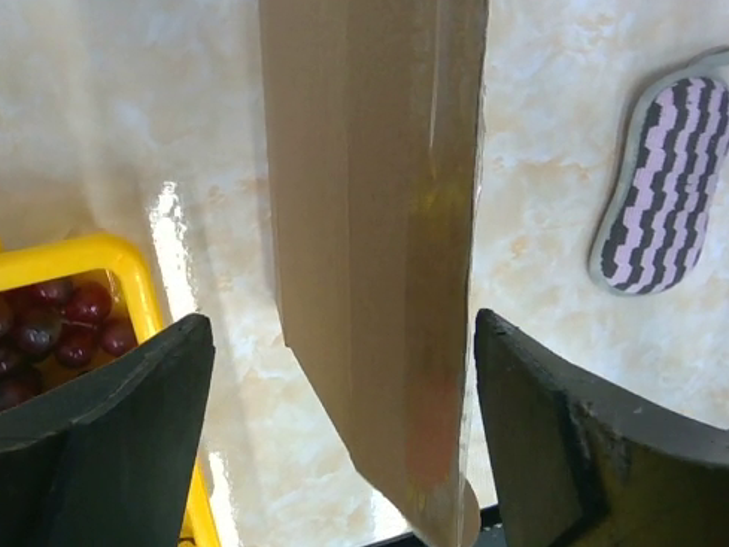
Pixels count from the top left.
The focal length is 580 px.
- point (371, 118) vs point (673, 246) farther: point (673, 246)
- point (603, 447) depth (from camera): 77mm
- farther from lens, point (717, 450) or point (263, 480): point (263, 480)
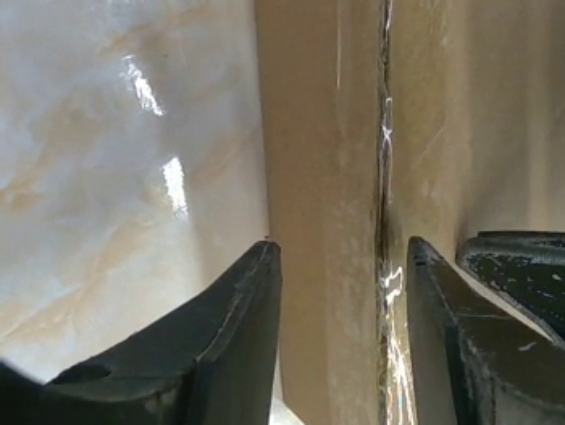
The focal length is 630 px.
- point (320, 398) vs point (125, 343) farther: point (320, 398)
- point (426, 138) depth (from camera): 147mm
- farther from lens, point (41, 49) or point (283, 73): point (283, 73)
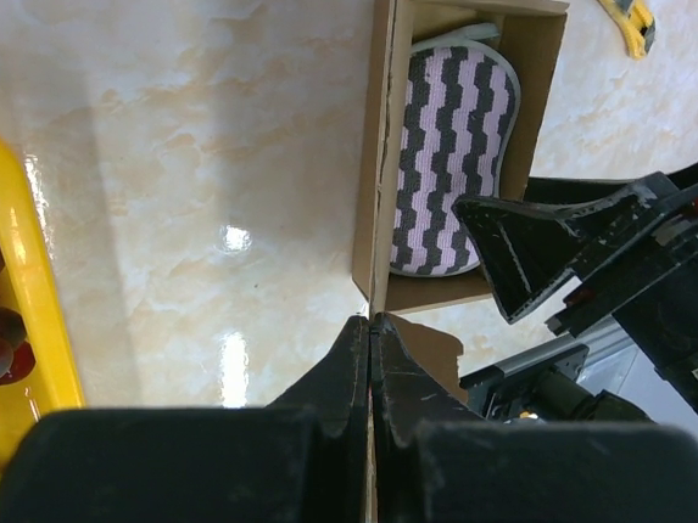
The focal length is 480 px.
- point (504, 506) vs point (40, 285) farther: point (40, 285)
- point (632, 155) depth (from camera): 489mm
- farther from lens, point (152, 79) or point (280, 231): point (280, 231)
